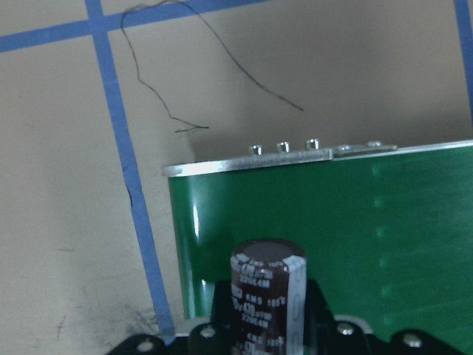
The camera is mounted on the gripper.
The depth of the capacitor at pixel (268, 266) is 5.2 inches.
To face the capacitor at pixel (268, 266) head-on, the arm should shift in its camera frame up.
